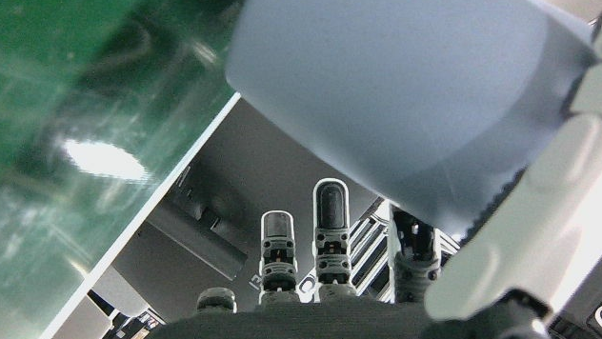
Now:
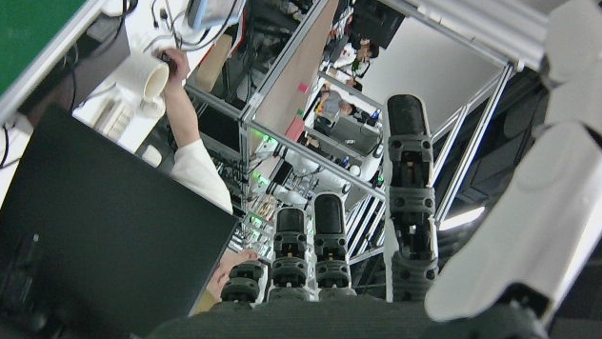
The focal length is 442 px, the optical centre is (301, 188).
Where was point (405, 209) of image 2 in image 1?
moved
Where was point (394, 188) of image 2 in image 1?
moved
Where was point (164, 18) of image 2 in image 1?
out of view
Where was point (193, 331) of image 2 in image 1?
on the gripper
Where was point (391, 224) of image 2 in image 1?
moved
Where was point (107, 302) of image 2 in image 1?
[266, 201]
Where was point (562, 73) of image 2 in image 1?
moved
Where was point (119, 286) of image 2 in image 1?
[281, 188]
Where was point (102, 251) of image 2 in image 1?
[268, 151]
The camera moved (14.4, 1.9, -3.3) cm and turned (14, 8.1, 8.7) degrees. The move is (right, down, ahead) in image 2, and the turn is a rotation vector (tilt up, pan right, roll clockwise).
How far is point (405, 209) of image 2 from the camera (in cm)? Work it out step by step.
Same point in image 1: it moved, so can't triangulate
Depth ~ 17.2 cm
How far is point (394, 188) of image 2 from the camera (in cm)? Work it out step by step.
Same point in image 1: it moved, so can't triangulate
Depth ~ 17.4 cm
